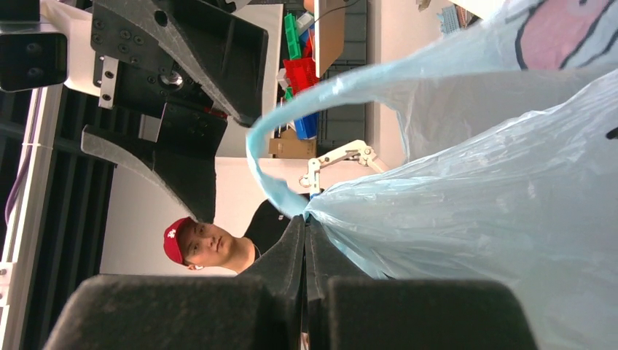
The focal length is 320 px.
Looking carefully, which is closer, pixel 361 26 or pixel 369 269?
pixel 369 269

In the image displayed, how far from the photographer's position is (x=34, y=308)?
6.172 feet

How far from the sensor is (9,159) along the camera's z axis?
1.724m

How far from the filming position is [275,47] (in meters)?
2.526

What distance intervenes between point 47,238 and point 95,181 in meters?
0.491

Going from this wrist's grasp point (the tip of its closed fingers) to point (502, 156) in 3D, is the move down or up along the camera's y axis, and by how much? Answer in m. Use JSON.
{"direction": "up", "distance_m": 0.031}

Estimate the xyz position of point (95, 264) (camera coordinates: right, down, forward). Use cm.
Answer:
(-153.3, 61.7, 224.2)

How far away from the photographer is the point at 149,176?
0.780 feet

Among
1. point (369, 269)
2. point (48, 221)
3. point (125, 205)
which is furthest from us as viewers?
point (125, 205)

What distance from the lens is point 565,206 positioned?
19.0 centimetres

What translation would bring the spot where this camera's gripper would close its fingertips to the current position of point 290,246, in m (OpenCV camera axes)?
(0.002, 0.004, -0.049)

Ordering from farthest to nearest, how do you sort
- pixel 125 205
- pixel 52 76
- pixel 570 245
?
1. pixel 125 205
2. pixel 52 76
3. pixel 570 245

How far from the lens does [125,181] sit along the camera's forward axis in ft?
7.723

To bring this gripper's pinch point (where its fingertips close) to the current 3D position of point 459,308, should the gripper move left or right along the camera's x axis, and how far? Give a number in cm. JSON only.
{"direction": "right", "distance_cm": 2.3}

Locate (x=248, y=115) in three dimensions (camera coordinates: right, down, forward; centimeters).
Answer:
(-3.3, -3.4, 17.0)

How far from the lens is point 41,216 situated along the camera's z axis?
57.1cm

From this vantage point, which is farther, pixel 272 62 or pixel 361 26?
pixel 272 62

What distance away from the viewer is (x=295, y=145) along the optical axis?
2195mm

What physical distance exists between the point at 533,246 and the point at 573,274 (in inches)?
1.10

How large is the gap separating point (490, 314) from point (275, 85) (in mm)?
2585

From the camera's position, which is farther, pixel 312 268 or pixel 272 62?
pixel 272 62

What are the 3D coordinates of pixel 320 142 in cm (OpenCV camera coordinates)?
(7.4, -24.4, 216.9)

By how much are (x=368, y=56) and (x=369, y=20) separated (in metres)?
0.268

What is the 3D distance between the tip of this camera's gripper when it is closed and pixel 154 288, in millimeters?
117

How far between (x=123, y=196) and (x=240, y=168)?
0.926m

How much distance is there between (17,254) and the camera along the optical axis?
1.780 ft

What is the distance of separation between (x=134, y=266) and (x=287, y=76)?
178.6 centimetres
